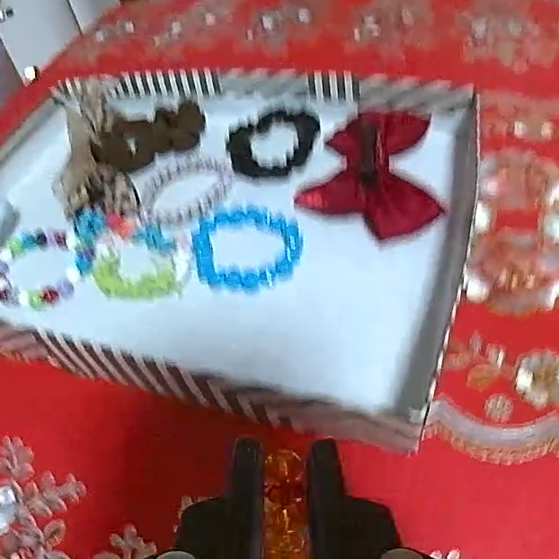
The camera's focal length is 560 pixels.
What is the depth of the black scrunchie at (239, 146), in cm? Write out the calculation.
Physical size ≈ 6.2 cm
Edge pixels: (231, 166), (319, 123)
Size in the image = √((319 − 231)² + (166 − 123)²) = 98 px
Distance from the camera = focal length × physical size / size in the image = 560 × 6.2 / 98 = 35.4 cm
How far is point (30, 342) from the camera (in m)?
0.26
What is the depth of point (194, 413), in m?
0.25
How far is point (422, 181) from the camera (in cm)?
31.4
